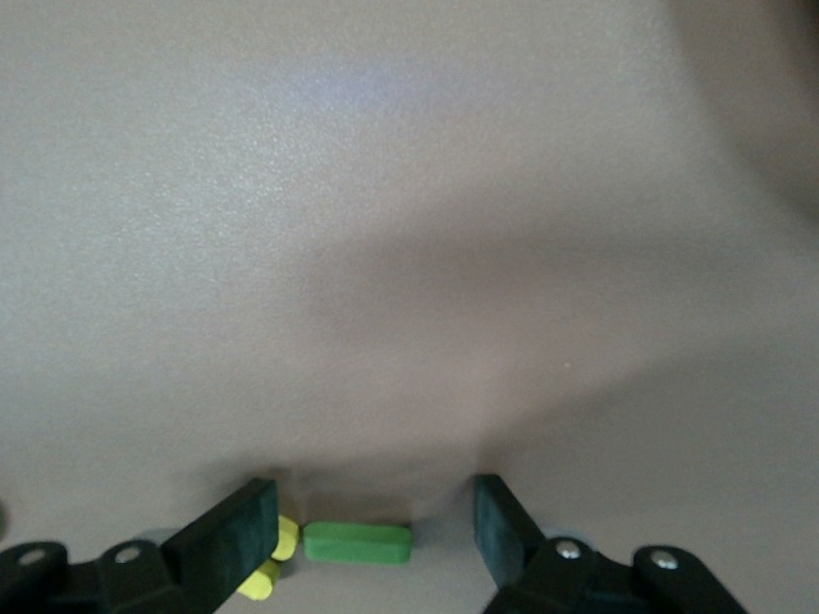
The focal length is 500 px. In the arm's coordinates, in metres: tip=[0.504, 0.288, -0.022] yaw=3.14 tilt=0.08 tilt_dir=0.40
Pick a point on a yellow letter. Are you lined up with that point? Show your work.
Yellow letter: at (288, 540)
Spot straight below the gripper: (380, 489)
Offset right in the picture ~ -0.026 m
Offset up in the picture ~ -0.007 m
Picture right, in the arm's axes = (cos(yaw), sin(yaw)) = (cos(3.14), sin(3.14)) = (-1.000, 0.002)
Picture up, in the arm's axes = (-sin(yaw), cos(yaw)) = (-0.002, -1.000)
Move = offset right * picture right + offset up * picture up = -0.026 * (-1.000, 0.002) + (-0.007) * (-0.002, -1.000) = (0.026, 0.007) m
Target = tip + move = (0.504, 0.288) + (0.026, 0.007) = (0.530, 0.295) m
Length of the move = sqrt(0.026**2 + 0.007**2) = 0.027 m
Lined up (within 0.02 m)? 0.027 >= 0.02, so no
